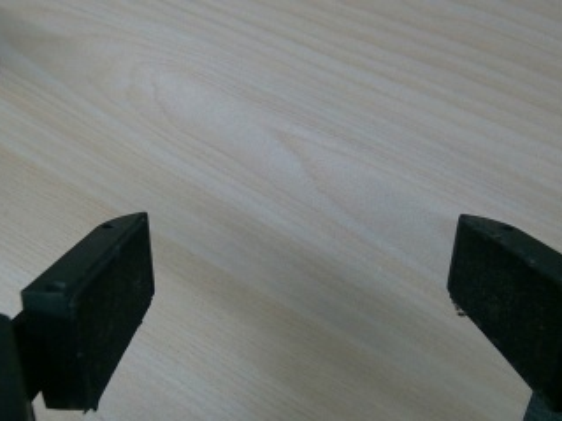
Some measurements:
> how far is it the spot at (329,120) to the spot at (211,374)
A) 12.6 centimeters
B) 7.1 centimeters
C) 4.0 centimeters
A
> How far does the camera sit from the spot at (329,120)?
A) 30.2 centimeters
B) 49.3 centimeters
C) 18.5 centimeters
C
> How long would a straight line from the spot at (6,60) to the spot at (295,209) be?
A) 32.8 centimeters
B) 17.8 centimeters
B
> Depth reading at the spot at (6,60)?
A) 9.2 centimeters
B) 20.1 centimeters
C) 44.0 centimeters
B
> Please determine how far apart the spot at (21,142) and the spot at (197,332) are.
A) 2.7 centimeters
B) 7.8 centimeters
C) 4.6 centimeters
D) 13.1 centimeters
D
